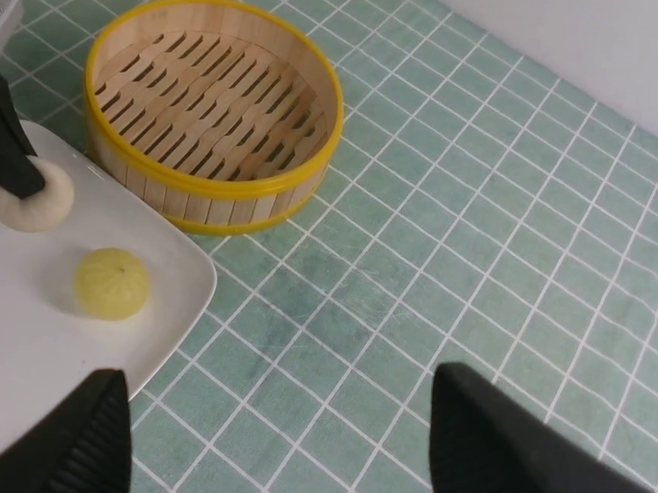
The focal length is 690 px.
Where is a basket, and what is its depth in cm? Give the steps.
Pixel: (214, 99)
Edges: (106, 29), (316, 187)
Size in pixels = sqrt((316 - 106)**2 + (187 - 29)**2) = 263 px
Physical size ~ 22.6 cm
Depth = focal length * physical size / size in pixels = 690 * 22.6 / 263 = 59.3 cm
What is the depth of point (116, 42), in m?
0.609
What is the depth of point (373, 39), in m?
0.771
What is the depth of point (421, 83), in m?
0.746
